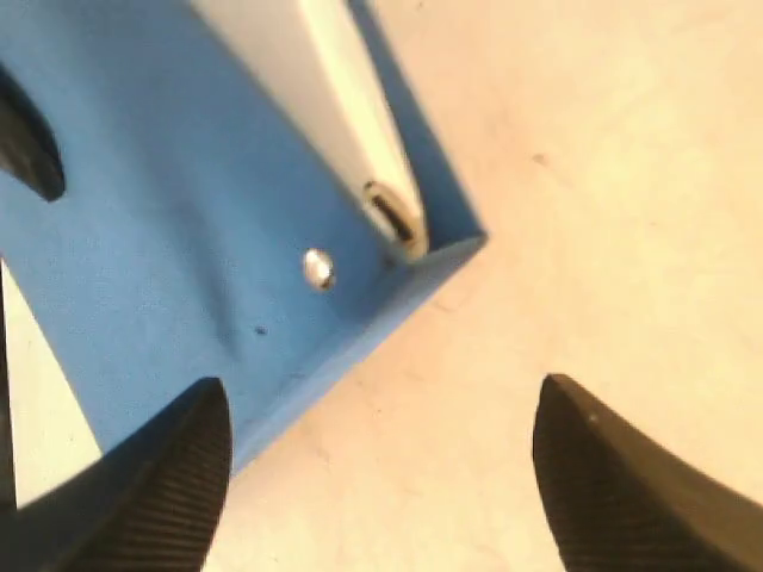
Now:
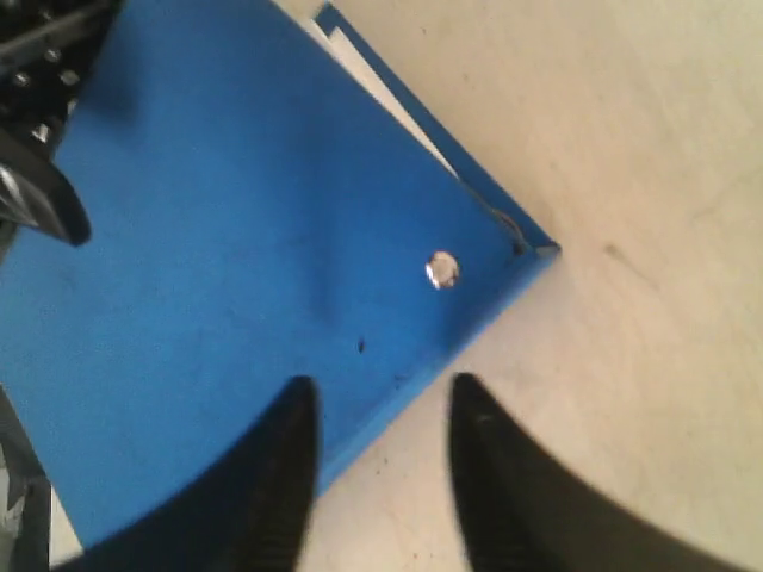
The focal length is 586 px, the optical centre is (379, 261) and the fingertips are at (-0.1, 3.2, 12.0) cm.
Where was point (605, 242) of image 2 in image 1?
[535, 152]
